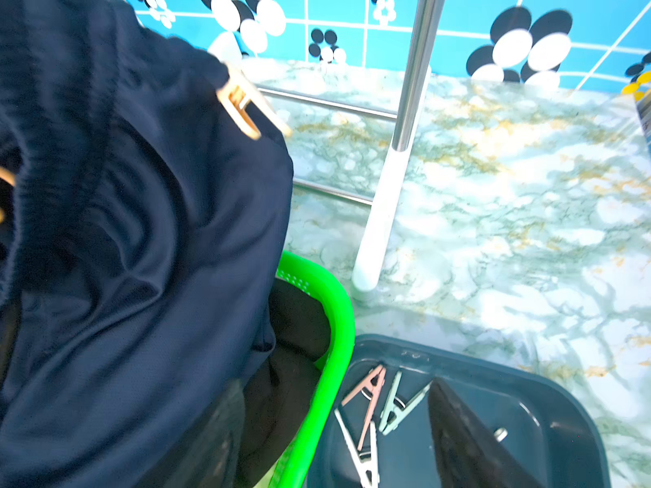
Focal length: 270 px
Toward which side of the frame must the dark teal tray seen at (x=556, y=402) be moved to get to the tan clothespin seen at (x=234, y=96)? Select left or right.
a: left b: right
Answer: a
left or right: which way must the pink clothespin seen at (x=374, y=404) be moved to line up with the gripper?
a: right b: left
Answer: b
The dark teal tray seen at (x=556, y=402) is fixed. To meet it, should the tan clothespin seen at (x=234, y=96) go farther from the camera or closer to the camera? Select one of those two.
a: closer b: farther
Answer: b
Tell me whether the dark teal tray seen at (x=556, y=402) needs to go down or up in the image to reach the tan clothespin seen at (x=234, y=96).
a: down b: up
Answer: b
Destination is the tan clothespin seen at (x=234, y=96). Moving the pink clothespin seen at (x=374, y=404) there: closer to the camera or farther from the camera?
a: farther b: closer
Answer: b
